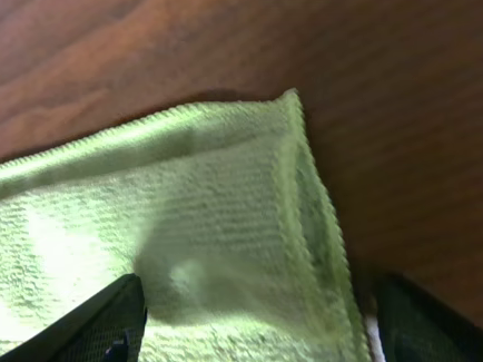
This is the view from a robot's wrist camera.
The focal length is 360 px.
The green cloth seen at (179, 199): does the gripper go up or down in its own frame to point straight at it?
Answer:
up
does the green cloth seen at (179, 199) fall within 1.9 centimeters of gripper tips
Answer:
no
